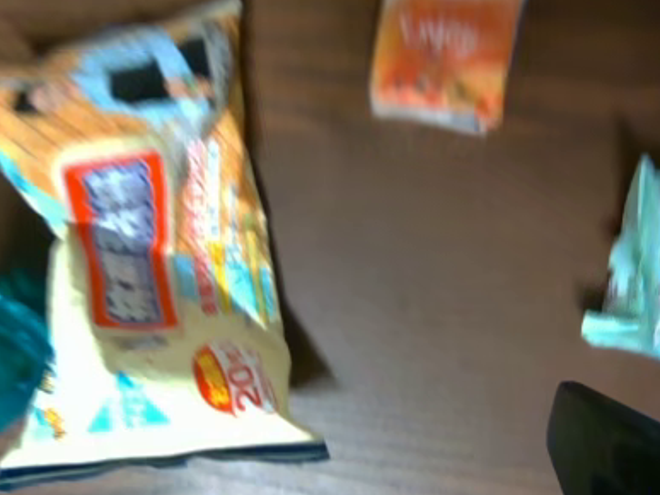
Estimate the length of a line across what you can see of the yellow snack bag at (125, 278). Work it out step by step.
Physical size ≈ 17.5 cm
Endpoints: (79, 43), (161, 462)
Size in pixels = √((161 − 79)² + (462 − 43)²) = 427 px
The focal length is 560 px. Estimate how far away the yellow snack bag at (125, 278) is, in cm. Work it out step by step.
Distance = focal length × physical size / size in pixels = 560 × 17.5 / 427 = 23.0 cm
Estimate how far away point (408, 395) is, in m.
0.257
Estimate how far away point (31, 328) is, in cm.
26.9
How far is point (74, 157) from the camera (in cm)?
20.9
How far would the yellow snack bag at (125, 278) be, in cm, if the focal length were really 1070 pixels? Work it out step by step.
Distance = focal length × physical size / size in pixels = 1070 × 17.5 / 427 = 43.9 cm
